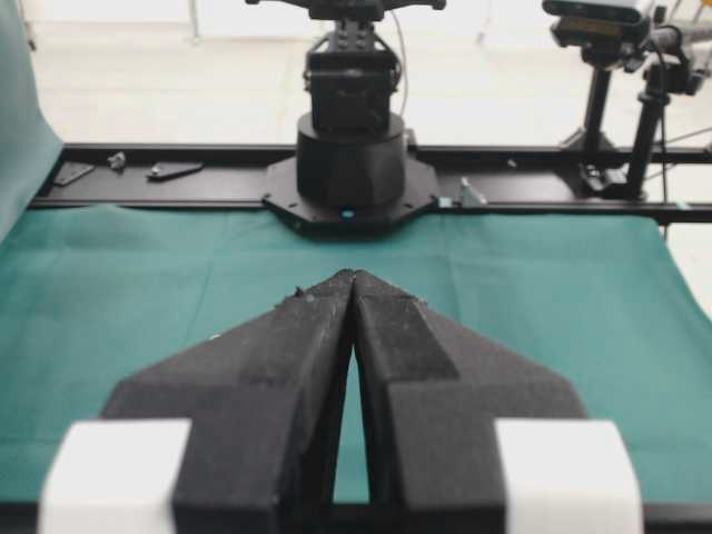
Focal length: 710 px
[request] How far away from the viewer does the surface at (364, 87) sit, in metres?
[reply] It's 0.641 m away.
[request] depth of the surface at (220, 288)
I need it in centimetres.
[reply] It's roughly 59.4 cm from the lens.
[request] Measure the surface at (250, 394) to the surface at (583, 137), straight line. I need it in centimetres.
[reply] Somewhere around 88.0 cm.
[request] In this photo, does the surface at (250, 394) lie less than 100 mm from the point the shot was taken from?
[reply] yes
